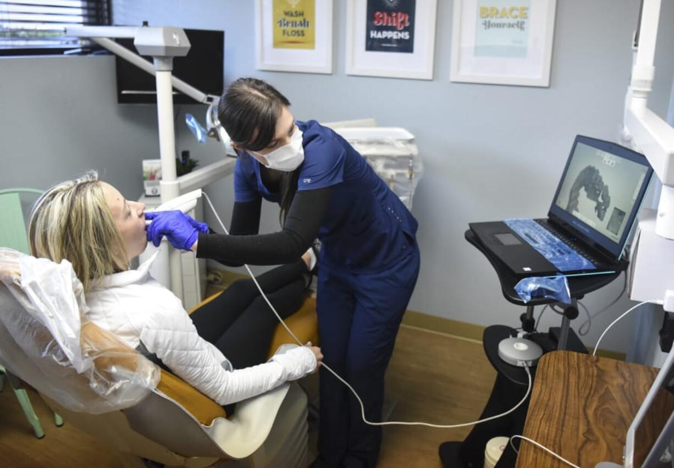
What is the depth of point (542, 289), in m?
1.48
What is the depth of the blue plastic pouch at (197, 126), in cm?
202.7
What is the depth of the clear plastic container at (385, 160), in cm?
219.7
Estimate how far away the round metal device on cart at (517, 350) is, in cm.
171.2
